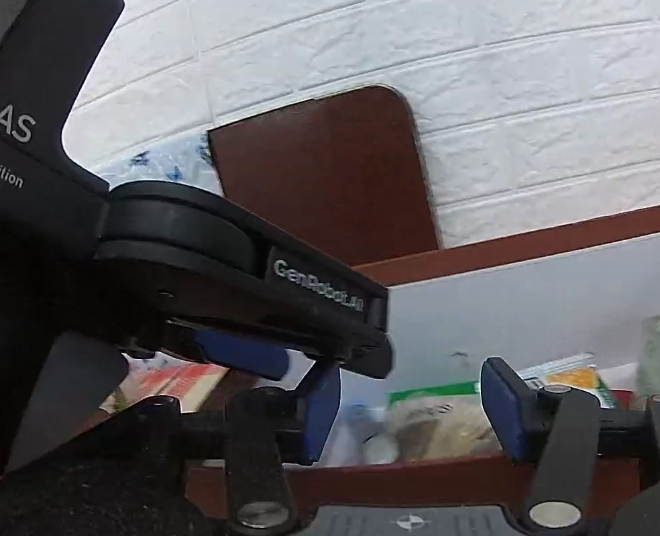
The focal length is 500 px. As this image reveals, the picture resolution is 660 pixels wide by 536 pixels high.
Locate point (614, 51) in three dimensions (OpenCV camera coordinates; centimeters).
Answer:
(28.5, -22.5, 41.3)

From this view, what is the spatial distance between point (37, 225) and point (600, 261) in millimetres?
289

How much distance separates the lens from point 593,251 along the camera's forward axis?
0.890 feet

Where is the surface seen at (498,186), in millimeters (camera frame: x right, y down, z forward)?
(170, -83, 482)

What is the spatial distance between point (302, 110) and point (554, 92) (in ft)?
0.843

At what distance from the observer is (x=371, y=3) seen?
0.459 meters

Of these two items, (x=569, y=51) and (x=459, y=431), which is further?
(x=569, y=51)

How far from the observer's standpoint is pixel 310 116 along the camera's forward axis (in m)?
0.484

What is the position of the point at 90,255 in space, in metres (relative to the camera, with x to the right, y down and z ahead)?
(-0.054, -0.002, 0.102)

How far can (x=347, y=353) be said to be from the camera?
0.476 ft

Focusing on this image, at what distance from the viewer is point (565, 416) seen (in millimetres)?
81

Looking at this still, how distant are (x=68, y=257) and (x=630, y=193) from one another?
517 millimetres

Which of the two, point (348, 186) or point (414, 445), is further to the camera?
point (348, 186)

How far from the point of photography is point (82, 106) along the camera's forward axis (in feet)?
1.847

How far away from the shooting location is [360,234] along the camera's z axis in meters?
0.501

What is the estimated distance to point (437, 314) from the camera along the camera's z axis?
1.019 ft

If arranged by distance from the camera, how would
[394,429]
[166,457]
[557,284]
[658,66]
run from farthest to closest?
[658,66], [557,284], [394,429], [166,457]

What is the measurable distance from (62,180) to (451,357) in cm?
27.2

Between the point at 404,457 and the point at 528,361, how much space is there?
0.132m

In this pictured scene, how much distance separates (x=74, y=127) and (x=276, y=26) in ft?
0.987

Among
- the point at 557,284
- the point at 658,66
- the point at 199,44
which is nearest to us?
the point at 557,284

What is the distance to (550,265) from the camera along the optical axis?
282 millimetres

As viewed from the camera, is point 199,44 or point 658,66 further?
point 199,44
